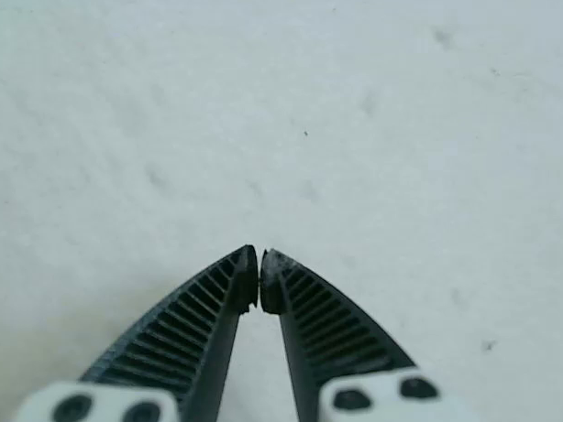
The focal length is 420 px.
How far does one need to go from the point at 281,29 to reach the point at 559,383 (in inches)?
8.36

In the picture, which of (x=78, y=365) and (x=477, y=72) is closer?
(x=78, y=365)

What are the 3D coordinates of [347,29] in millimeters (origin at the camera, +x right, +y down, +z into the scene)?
(35, -95, 219)

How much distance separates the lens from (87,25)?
0.637 ft

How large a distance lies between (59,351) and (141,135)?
0.303 feet

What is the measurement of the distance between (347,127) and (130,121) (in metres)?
0.10

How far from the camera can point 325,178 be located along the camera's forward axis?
0.19 m

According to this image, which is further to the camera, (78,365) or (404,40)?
(404,40)

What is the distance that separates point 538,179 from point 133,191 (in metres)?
0.20

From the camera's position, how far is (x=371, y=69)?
21.5 centimetres

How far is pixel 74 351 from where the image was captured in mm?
156

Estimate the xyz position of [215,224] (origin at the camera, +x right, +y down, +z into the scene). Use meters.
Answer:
(-0.028, 0.006, 0.176)

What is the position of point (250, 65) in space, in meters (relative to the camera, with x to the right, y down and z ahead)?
(-0.015, -0.071, 0.202)

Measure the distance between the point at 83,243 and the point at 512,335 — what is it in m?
0.19

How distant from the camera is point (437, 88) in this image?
22.4 centimetres

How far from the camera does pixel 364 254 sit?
187mm

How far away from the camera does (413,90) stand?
0.720ft

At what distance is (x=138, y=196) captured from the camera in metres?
0.17

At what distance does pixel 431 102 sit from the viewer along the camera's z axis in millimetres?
220

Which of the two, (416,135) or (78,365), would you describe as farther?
(416,135)

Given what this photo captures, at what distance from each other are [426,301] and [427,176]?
6.1 centimetres
